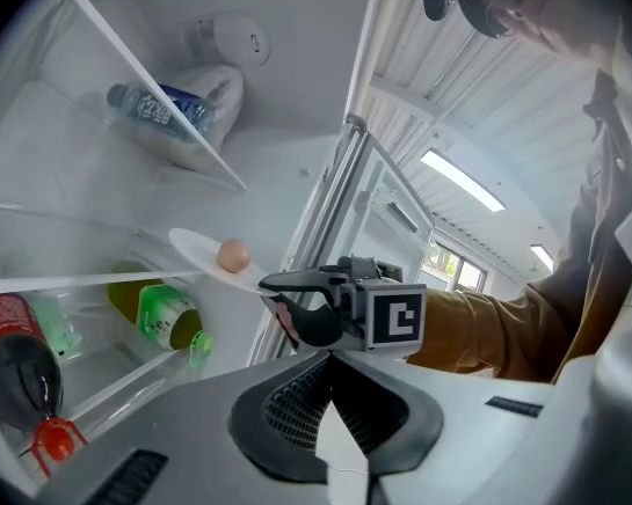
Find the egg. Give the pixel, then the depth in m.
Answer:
(233,255), 0.201 m

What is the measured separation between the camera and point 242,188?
1.207ft

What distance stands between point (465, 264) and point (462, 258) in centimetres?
18.3

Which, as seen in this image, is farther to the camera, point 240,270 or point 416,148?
point 416,148

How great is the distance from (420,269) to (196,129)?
2.415 feet

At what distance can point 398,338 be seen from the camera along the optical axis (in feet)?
0.429

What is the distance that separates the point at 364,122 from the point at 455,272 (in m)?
4.125

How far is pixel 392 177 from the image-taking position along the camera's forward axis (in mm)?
446

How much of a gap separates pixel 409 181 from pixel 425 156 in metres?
1.137

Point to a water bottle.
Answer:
(158, 105)

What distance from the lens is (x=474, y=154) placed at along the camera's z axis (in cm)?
137.9

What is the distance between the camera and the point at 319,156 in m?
0.385

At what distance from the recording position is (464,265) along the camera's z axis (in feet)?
10.512

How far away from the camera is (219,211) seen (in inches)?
14.73

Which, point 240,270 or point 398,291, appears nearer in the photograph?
point 398,291

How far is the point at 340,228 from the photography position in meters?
0.382

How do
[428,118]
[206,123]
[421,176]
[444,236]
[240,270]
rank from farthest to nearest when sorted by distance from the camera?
[444,236] → [421,176] → [428,118] → [206,123] → [240,270]

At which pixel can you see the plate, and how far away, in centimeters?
[195,249], 18.8 centimeters

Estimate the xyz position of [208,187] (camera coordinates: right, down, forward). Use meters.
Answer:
(-0.256, -0.157, 0.377)

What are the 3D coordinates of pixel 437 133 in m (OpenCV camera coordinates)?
(1.267, -1.311, 1.434)
